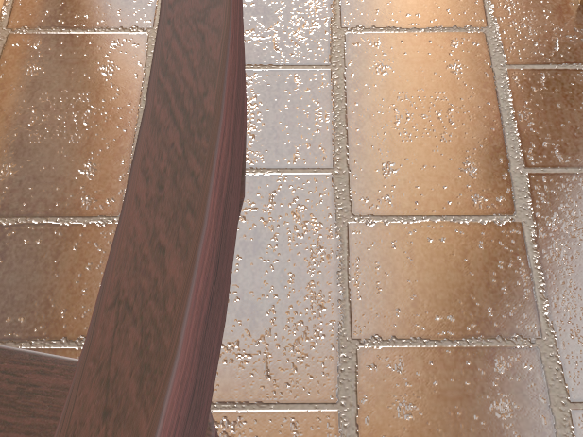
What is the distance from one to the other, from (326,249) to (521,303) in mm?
393

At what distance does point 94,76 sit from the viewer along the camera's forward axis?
195 centimetres

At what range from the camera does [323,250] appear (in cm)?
169

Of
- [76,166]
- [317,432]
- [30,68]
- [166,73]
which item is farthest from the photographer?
[30,68]

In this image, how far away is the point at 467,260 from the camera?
1673mm

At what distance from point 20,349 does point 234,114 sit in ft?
1.67

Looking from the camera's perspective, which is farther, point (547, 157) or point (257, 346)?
point (547, 157)

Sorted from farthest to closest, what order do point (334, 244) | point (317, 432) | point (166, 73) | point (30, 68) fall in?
point (30, 68) > point (334, 244) > point (317, 432) > point (166, 73)

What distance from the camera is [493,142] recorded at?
1.83 meters

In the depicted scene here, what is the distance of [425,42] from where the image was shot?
199 centimetres

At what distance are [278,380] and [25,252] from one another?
58 cm

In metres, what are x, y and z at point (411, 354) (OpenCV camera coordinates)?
(0.22, 0.25, 1.57)

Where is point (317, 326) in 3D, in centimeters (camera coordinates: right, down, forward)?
(5, 20, 161)

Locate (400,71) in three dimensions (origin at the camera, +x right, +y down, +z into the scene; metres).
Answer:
(0.26, -0.35, 1.95)

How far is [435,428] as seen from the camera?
150 cm

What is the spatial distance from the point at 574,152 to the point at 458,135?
25 cm

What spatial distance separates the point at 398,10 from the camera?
2.05 meters

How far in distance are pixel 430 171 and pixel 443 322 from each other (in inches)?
13.9

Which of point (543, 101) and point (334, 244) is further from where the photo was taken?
point (543, 101)

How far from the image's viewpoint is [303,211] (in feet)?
5.72

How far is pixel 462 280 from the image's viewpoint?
1.65 m

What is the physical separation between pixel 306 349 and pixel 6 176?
76 centimetres

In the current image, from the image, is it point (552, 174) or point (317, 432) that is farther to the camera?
point (552, 174)
